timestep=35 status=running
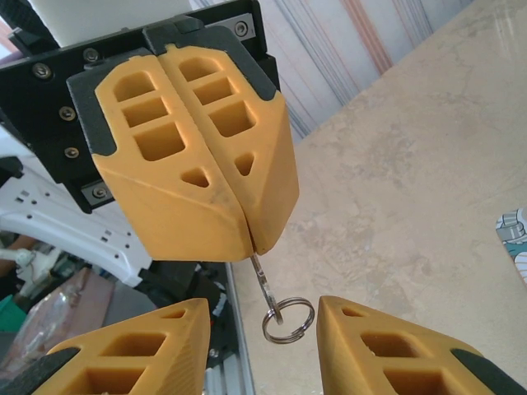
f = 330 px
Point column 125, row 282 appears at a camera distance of 0.428 metres.
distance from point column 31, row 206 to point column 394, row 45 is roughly 0.722 metres
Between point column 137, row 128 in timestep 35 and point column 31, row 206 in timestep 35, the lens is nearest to point column 137, row 128 in timestep 35.
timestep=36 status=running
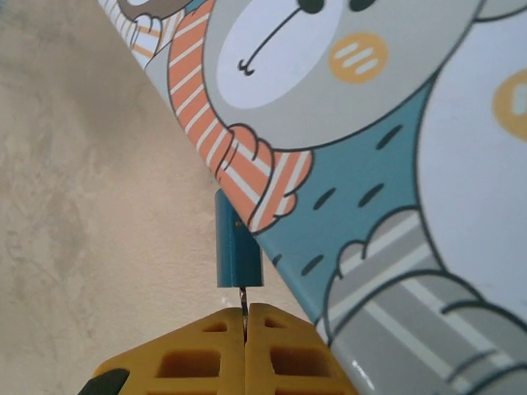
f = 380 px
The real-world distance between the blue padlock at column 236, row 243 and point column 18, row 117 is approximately 0.365 metres.
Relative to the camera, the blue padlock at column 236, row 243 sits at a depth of 0.087 metres.
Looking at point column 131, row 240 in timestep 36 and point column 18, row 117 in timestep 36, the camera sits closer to point column 131, row 240 in timestep 36.
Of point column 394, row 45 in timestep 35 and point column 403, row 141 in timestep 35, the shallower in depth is point column 403, row 141 in timestep 35.
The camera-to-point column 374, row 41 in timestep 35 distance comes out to 0.681 metres.
